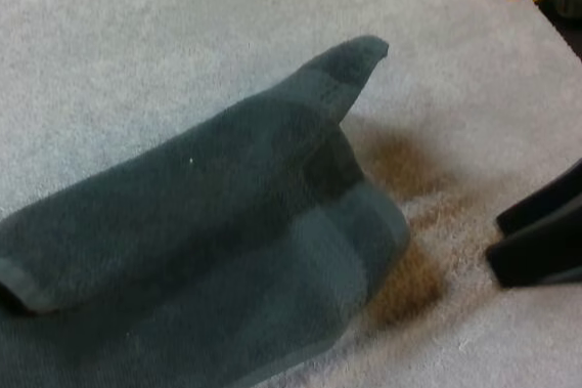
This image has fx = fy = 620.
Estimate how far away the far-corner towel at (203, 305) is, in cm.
37.9
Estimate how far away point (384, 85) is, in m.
0.49
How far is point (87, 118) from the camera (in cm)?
42.1
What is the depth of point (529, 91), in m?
0.55
